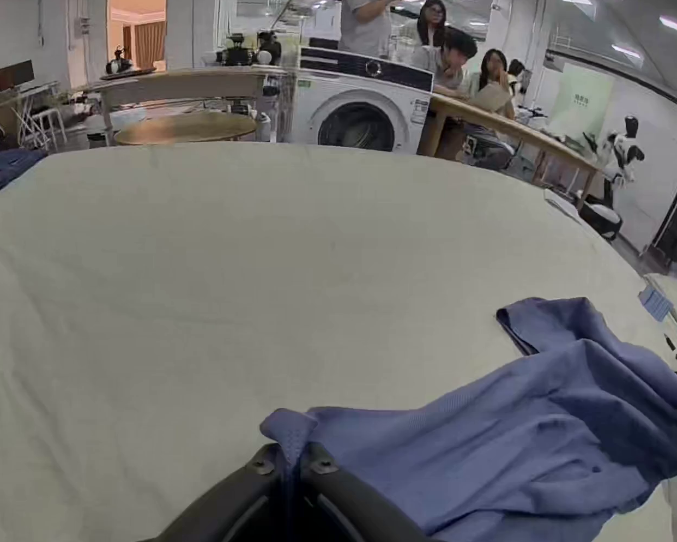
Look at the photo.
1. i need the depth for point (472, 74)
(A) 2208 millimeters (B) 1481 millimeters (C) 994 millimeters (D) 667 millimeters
A
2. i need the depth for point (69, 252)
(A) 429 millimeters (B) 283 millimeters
B
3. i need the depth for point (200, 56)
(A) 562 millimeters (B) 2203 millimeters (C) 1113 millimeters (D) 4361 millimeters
D
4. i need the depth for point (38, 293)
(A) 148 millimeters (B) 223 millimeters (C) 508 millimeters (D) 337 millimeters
B
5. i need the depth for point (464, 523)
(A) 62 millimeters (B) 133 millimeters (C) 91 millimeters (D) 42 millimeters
B
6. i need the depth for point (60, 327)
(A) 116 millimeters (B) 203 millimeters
B
